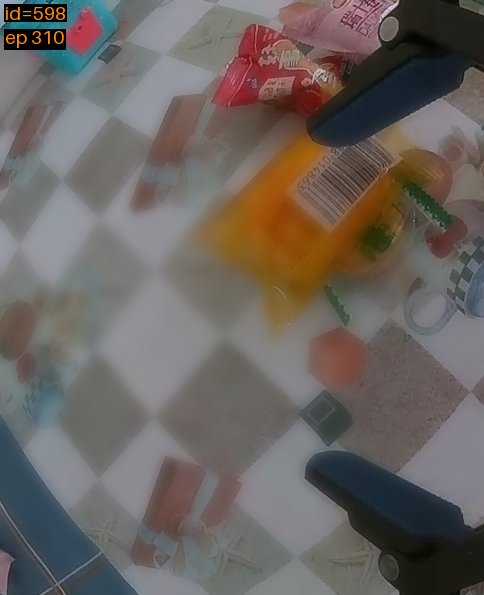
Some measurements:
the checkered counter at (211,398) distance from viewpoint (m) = 0.205
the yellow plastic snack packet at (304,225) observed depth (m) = 0.143
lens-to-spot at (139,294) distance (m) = 0.227
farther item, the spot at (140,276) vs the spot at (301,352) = spot at (140,276)
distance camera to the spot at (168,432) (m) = 0.210
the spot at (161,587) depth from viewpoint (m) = 0.195
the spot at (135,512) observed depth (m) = 0.208
